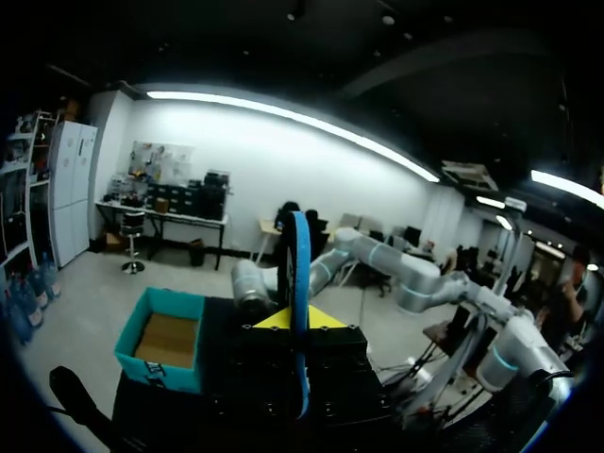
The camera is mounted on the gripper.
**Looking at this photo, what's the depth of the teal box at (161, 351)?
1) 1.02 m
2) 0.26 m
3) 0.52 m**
3) 0.52 m

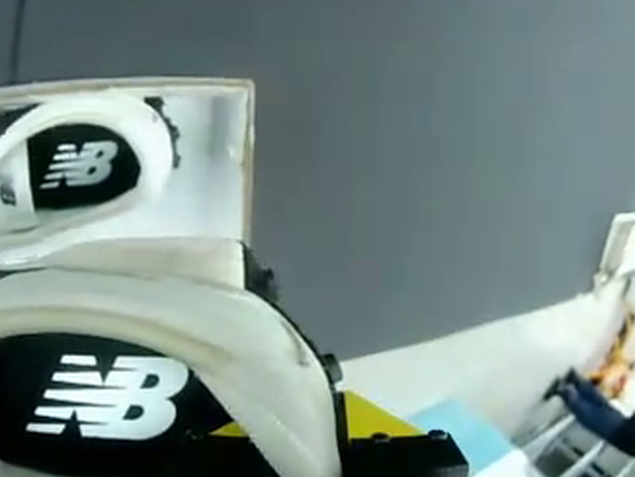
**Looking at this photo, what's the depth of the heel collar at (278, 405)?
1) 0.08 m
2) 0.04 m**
1) 0.08 m

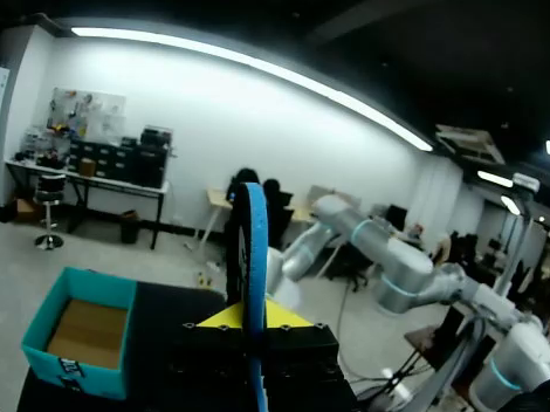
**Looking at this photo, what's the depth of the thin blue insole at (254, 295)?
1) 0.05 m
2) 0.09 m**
2) 0.09 m

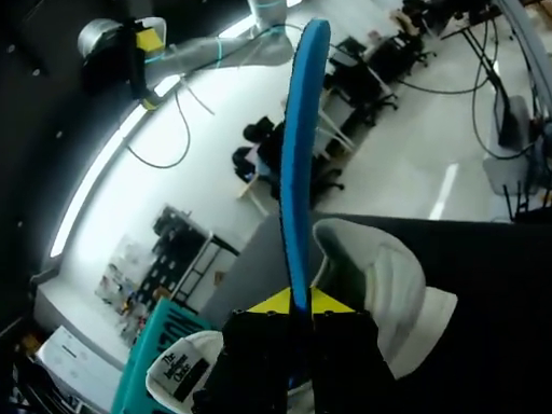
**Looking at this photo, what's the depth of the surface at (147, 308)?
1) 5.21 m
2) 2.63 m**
2) 2.63 m

